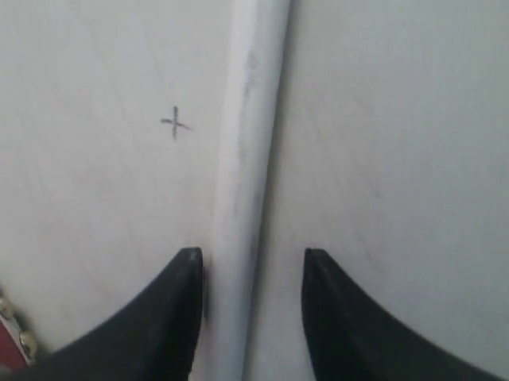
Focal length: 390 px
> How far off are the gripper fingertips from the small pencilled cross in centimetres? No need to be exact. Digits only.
5
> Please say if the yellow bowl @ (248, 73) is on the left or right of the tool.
Not visible
